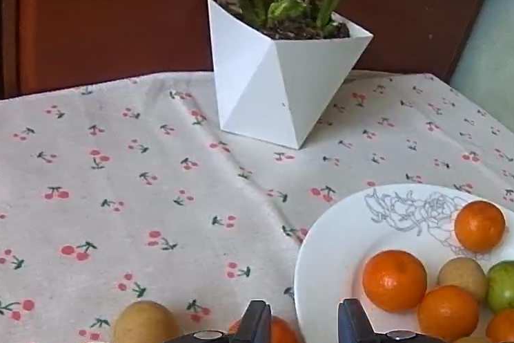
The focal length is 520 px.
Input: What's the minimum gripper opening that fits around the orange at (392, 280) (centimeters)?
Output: 3.1 centimeters
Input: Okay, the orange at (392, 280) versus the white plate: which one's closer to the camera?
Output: the orange
